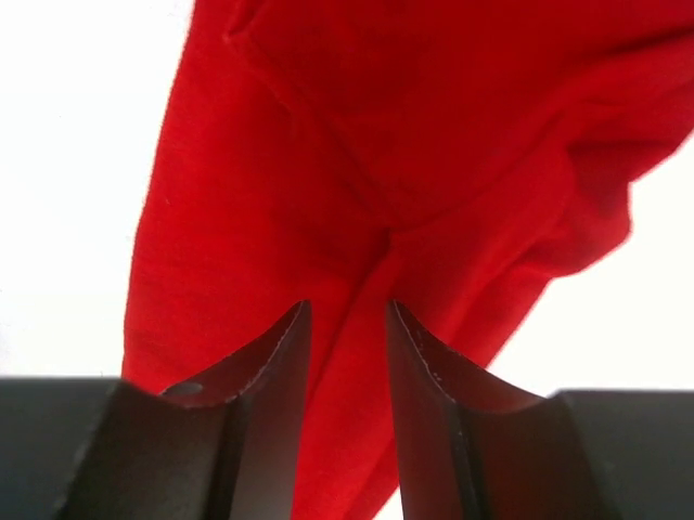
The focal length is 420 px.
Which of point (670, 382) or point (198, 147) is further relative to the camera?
point (670, 382)

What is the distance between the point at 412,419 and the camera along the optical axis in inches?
3.63

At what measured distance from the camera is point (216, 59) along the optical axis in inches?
5.40

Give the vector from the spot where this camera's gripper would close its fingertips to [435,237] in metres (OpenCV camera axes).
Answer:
(0.032, -0.027, 0.006)

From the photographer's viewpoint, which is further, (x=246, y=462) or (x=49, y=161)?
(x=49, y=161)

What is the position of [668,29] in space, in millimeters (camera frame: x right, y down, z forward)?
(97, -71, 128)

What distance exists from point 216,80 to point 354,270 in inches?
3.27

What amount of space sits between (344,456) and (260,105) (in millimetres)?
158

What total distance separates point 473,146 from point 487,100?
0.015 m

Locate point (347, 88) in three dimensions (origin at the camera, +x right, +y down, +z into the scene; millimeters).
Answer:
(-1, -56, 135)

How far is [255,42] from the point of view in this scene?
0.127 meters

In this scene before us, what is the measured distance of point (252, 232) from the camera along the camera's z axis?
163 millimetres

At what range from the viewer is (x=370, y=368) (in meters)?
0.179

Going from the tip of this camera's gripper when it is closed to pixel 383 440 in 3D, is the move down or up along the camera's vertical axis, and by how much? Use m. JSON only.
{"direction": "down", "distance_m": 0.065}

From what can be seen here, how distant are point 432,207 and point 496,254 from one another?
3.1cm

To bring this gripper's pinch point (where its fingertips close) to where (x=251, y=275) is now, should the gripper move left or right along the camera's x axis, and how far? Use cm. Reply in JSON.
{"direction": "left", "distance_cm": 3.9}

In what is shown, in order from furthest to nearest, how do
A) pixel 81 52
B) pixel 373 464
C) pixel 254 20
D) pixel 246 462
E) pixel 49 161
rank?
pixel 373 464
pixel 49 161
pixel 81 52
pixel 254 20
pixel 246 462

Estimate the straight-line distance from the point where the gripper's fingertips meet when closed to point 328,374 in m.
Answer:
0.046

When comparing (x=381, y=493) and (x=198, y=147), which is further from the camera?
(x=381, y=493)

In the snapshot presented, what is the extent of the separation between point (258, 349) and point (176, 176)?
0.088 meters

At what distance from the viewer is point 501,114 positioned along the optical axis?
139 millimetres

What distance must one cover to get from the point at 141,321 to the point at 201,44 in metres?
0.115

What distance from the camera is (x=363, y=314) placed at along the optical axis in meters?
0.170

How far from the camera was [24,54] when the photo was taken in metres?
0.149

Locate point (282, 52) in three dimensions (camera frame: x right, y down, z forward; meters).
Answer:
(-0.021, -0.064, 0.128)

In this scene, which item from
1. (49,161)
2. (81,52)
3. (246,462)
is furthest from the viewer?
(49,161)

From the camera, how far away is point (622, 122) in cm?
14.5
